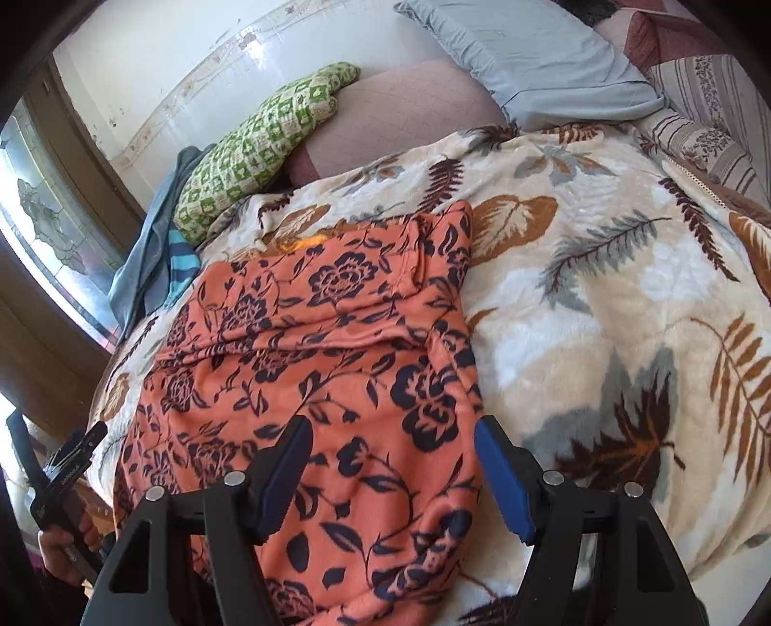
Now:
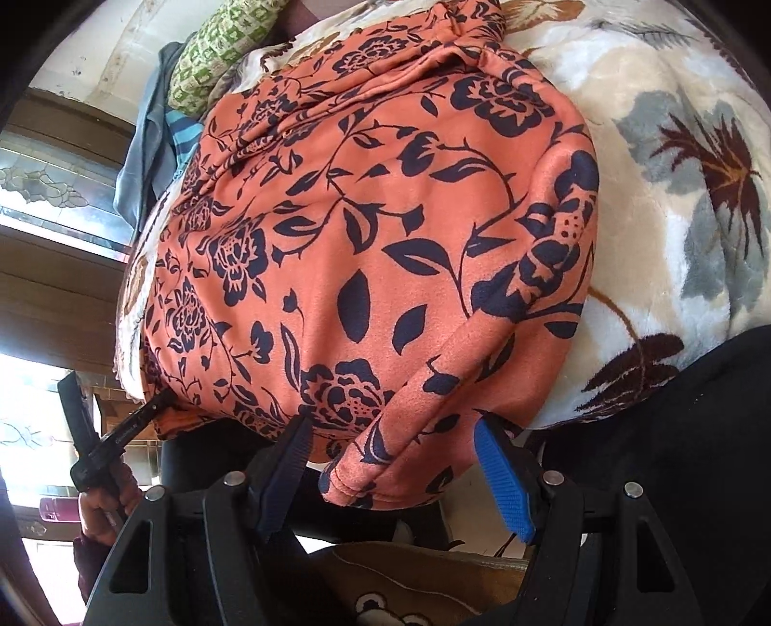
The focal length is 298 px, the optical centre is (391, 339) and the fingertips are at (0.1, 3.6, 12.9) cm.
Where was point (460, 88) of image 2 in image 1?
[400, 380]
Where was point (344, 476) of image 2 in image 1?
out of view
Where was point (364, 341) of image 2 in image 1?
[304, 573]
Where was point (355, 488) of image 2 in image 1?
out of view
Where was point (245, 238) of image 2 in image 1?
[219, 464]
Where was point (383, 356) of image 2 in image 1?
[316, 586]
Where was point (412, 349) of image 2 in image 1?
[335, 589]
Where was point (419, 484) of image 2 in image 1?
out of view
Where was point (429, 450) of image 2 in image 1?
out of view
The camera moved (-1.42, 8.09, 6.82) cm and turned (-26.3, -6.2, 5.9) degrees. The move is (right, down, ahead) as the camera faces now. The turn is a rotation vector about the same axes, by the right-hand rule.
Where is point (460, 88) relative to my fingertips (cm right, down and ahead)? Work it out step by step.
In image 1: (400, 380)
Lens distortion: too large to triangulate
Estimated depth ≈ 12.4 cm
Right of the camera ≈ 4.1 cm
Down from the camera ≈ -14.7 cm
Offset = (right, down, depth) - fingertips = (4.1, -14.7, 12.4) - (0.1, 3.6, 12.9) = (4.0, -18.3, -0.5) cm
If I closed now, would that point be between the fingertips? no
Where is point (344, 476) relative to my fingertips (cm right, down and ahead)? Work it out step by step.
In image 1: out of view, so can't triangulate
Estimated depth ≈ 13.7 cm
Right of the camera ≈ -2.4 cm
Down from the camera ≈ 6.9 cm
Offset = (right, down, depth) - fingertips = (-2.4, 6.9, 13.7) - (0.1, 3.6, 12.9) = (-2.5, 3.3, 0.8) cm
If I closed now, would that point be between the fingertips? no
